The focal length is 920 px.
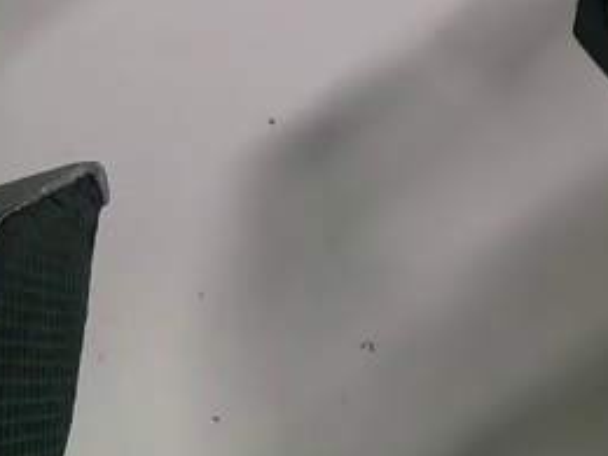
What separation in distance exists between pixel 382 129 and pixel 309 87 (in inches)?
0.64

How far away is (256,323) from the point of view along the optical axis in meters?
0.14

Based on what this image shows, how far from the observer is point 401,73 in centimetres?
15.1

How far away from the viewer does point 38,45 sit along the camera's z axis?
0.601 feet

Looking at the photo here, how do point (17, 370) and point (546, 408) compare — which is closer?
point (17, 370)

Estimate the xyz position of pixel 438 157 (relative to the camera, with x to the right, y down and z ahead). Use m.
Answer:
(0.021, -0.011, 0.143)

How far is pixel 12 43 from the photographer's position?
7.33 inches

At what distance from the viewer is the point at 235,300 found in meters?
0.15

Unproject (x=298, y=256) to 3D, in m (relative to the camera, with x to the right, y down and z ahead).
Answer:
(-0.001, 0.004, 0.146)

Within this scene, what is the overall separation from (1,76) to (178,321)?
69 mm

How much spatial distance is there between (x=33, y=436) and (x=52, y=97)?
10.6 centimetres

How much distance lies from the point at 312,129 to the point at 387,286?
1.22 inches

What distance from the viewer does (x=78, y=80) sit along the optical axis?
6.94 inches

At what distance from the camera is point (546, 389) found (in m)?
0.13

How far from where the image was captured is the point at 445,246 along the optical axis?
0.454 feet

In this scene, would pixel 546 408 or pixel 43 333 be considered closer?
pixel 43 333

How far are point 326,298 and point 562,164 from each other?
0.135 feet

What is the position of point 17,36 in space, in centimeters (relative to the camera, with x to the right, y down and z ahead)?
(-5.8, -3.9, 18.6)

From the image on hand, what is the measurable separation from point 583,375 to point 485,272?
2.0 centimetres

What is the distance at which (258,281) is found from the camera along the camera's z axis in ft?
0.48
